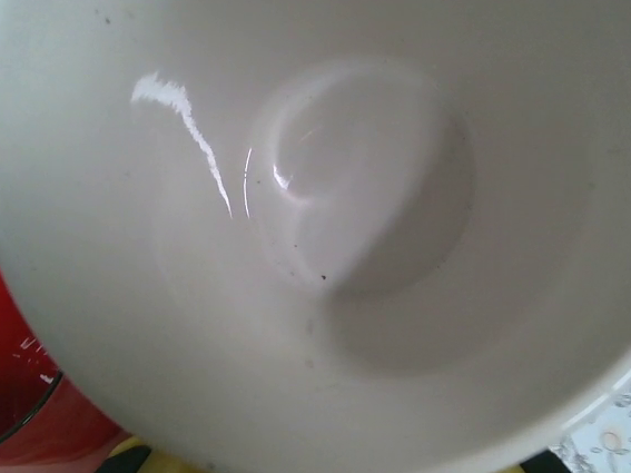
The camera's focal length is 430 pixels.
Query: closest to cam between point (x=35, y=160) and point (x=390, y=181)?
Result: Point (x=35, y=160), by the look of it.
Query: Can you tell if point (x=334, y=471) is more than 9.2 cm away from the camera?
Result: No.
Query: i need the depth for point (x=404, y=467)
Result: About 4.8 cm.
Query: How far apart, point to point, are point (x=390, y=181) and point (x=332, y=173)?
Result: About 1.6 cm apart.
Query: Am I right that point (x=332, y=173) is closer to the camera than point (x=585, y=470), or not?
Result: Yes.
Query: Could you estimate how far point (x=600, y=426) is from the camera?
Result: 23.0 cm, roughly.
